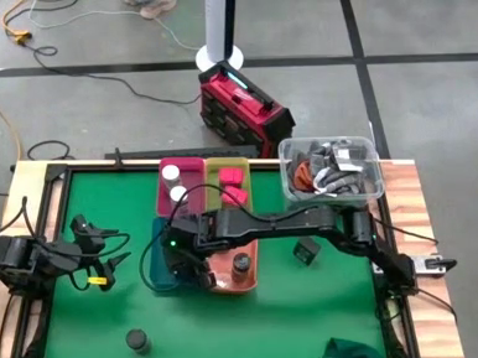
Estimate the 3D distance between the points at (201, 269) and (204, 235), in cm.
14.8
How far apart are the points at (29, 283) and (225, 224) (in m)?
0.491
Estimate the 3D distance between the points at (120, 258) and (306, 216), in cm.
43.6
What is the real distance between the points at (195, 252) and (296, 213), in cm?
24.1
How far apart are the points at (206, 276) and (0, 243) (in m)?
0.429
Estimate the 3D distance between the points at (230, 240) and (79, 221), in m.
0.360
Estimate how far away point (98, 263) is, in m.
0.879
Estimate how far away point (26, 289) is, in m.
0.899
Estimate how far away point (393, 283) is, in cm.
90.4
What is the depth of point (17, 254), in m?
0.776
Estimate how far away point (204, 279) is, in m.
0.889
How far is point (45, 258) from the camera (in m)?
0.750
